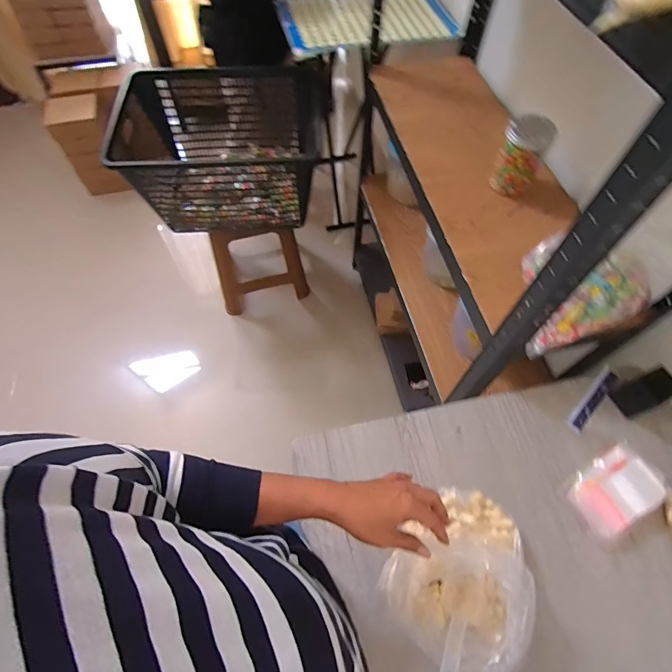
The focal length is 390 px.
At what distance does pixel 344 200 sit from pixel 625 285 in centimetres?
186.3

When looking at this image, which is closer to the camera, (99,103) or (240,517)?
(240,517)

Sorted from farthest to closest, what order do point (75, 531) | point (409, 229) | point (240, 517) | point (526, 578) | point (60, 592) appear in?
point (409, 229) > point (526, 578) > point (240, 517) > point (75, 531) > point (60, 592)

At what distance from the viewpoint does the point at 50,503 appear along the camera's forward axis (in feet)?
0.63

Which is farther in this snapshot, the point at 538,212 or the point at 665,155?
the point at 538,212

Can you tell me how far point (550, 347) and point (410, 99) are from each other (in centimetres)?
80.0

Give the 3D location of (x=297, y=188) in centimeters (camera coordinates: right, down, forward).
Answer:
(-11.6, -43.9, 116.7)

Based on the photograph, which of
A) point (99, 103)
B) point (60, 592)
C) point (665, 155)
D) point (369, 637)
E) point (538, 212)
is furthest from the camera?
point (99, 103)

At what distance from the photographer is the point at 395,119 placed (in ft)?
3.32

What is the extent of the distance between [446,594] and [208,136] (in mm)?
1569

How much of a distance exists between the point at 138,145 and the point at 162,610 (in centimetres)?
155.4

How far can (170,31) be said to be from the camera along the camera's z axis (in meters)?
2.21

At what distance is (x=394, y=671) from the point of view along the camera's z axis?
1.784 ft

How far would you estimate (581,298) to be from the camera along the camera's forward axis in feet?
1.99

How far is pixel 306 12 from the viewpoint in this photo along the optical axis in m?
1.19

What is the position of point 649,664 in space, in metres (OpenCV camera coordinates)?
(0.431, 0.452, 0.538)

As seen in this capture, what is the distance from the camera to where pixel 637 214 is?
403 mm

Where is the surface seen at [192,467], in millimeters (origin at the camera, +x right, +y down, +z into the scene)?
(-154, 142, 422)

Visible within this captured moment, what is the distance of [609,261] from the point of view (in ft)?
2.01

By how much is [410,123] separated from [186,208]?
2.315ft

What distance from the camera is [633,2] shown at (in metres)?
0.31

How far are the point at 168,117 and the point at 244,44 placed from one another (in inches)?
19.44

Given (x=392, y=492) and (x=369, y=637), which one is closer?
(x=392, y=492)
